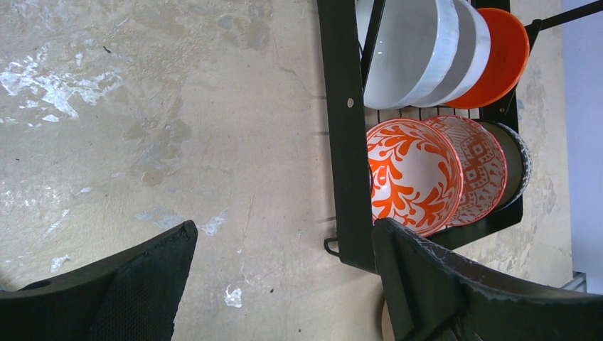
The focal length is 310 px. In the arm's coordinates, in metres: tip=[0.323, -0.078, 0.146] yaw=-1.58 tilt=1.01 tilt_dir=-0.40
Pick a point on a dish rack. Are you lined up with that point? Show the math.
Dish rack: at (353, 118)
Where the gripper would land if lowered vertically: (215, 210)
Offset right in the picture ≈ 0.099 m
Offset up in the picture ≈ 0.079 m
Picture right, in the arm's axes = (cos(yaw), sin(yaw)) = (cos(-1.58), sin(-1.58)) = (-0.009, -1.000)
Picture up, in the arm's axes = (-sin(yaw), cos(yaw)) = (1.000, -0.009)
Move = offset right × picture right + offset up × picture up = 0.099 × (-0.009, -1.000) + 0.079 × (1.000, -0.009) = (0.078, -0.100) m
New position = tip + move = (0.323, -0.078) + (0.078, -0.100) = (0.401, -0.178) m
Distance to move = √(0.078² + (-0.100)²) = 0.127 m
Lined up (within 0.02 m)? 0.127 ≥ 0.02, so no
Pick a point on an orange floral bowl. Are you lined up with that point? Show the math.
Orange floral bowl: at (413, 158)
Where the gripper would land if lowered vertically: (215, 210)
Offset right in the picture ≈ 0.194 m
Offset up in the picture ≈ 0.053 m
Picture right, in the arm's axes = (cos(yaw), sin(yaw)) = (cos(-1.58), sin(-1.58)) = (-0.009, -1.000)
Picture up, in the arm's axes = (-sin(yaw), cos(yaw)) = (1.000, -0.009)
Move = offset right × picture right + offset up × picture up = 0.194 × (-0.009, -1.000) + 0.053 × (1.000, -0.009) = (0.051, -0.194) m
New position = tip + move = (0.323, -0.078) + (0.051, -0.194) = (0.374, -0.272) m
Distance to move = √(0.051² + (-0.194)²) = 0.201 m
Lined up (within 0.02 m)? 0.201 ≥ 0.02, so no
